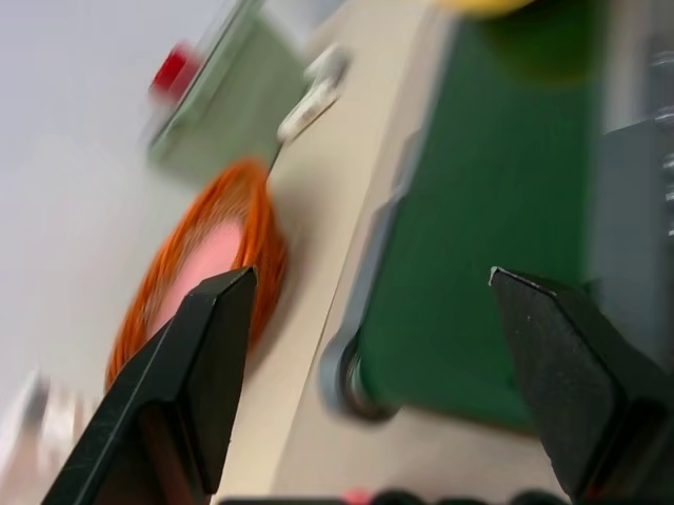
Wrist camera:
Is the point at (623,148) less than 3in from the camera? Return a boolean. false
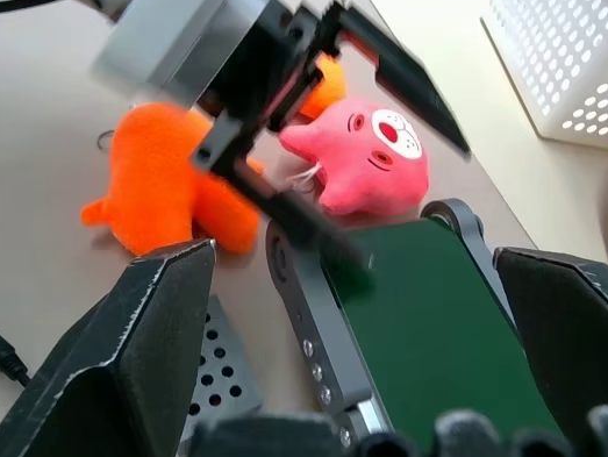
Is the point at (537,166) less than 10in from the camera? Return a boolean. false
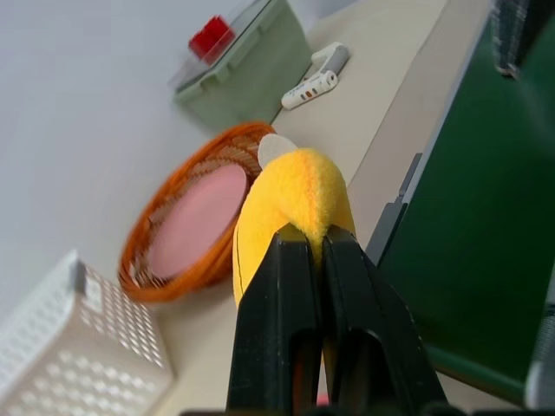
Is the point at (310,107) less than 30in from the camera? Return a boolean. true
